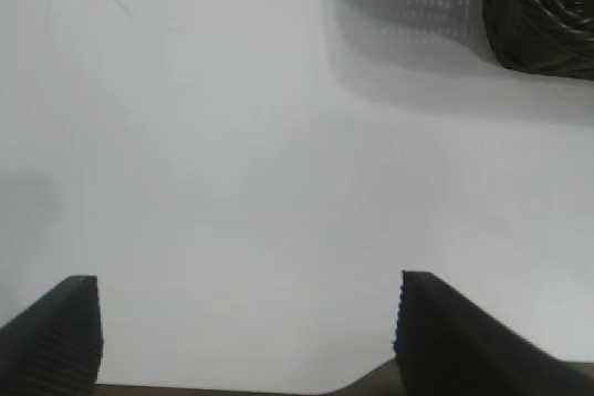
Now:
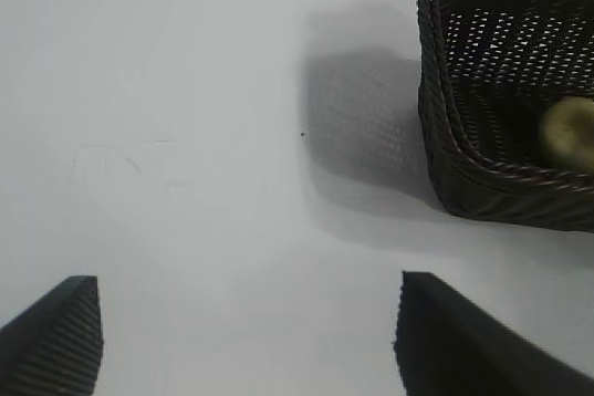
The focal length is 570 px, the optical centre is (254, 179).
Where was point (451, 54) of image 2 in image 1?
out of view
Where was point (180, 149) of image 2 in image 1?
out of view
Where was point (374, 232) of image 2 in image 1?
[410, 92]
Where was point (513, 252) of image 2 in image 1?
[572, 115]
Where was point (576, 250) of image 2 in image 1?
out of view
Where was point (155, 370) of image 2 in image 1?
[161, 257]
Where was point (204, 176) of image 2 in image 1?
[207, 20]
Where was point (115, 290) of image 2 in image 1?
[110, 166]
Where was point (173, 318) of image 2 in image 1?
[178, 198]
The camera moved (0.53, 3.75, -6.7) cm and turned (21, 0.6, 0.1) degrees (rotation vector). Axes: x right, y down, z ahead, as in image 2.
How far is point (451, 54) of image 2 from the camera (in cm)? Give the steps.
Match in image 1: out of view, so can't triangulate
Depth by eye: about 49.6 cm
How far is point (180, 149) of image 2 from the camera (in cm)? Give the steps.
Match in image 1: out of view, so can't triangulate
Depth by eye: about 45.3 cm
